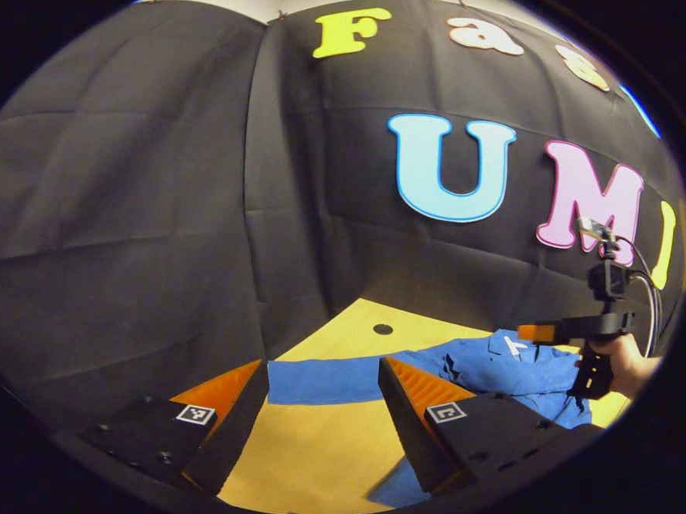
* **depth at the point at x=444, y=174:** 0.553 meters
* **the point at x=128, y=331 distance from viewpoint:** 0.459 meters
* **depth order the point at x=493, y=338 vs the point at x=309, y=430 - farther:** the point at x=493, y=338
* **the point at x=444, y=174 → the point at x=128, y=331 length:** 0.974 meters
